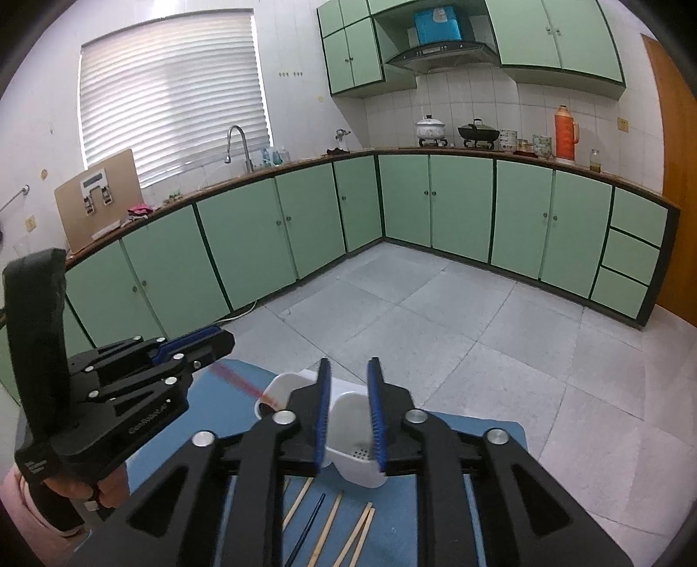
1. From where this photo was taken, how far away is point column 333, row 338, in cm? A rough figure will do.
129 cm
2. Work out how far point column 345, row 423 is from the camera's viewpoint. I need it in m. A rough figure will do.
0.26 m
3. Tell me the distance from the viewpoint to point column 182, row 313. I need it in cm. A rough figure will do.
128 cm
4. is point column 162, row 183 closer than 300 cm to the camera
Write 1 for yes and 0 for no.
1
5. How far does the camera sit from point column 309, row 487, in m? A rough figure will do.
0.28 m
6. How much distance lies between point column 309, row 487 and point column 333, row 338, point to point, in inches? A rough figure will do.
40 in
